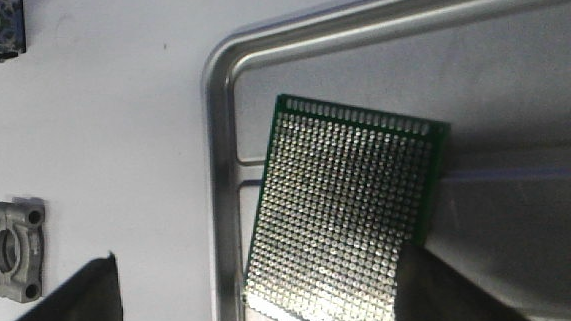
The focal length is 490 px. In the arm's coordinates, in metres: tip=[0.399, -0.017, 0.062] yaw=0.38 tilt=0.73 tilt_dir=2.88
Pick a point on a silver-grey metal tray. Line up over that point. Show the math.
Silver-grey metal tray: at (467, 50)
Where the gripper would land: (354, 259)
Offset right in the picture ~ 0.035 m
Offset up in the picture ~ 0.061 m
Picture right, in the arm's axes = (cos(yaw), sin(yaw)) = (cos(0.38), sin(0.38)) = (0.929, 0.371)
Picture up, in the arm's axes = (-sin(yaw), cos(yaw)) = (-0.371, 0.929)
Move = offset right * picture right + offset up * picture up = 0.035 * (0.929, 0.371) + 0.061 * (-0.371, 0.929) = (0.010, 0.070) m
Target = tip + move = (0.399, -0.017) + (0.010, 0.070) = (0.409, 0.053) m
Length of the move = sqrt(0.010**2 + 0.070**2) = 0.071 m
Lined up to begin with (within 0.02 m)? 0.071 >= 0.02, so no
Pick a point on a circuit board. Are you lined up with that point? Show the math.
Circuit board: at (352, 173)
Where the gripper would land: (354, 259)
Offset right in the picture ~ 0.000 m
Offset up in the picture ~ 0.027 m
Picture right, in the arm's axes = (cos(yaw), sin(yaw)) = (cos(0.38), sin(0.38)) = (0.929, 0.371)
Picture up, in the arm's axes = (-sin(yaw), cos(yaw)) = (-0.371, 0.929)
Move = offset right * picture right + offset up * picture up = 0.000 * (0.929, 0.371) + 0.027 * (-0.371, 0.929) = (-0.010, 0.025) m
Target = tip + move = (0.399, -0.017) + (-0.010, 0.025) = (0.389, 0.008) m
Length of the move = sqrt((-0.010)**2 + 0.025**2) = 0.027 m
Lined up (within 0.02 m)? 0.027 >= 0.02, so no
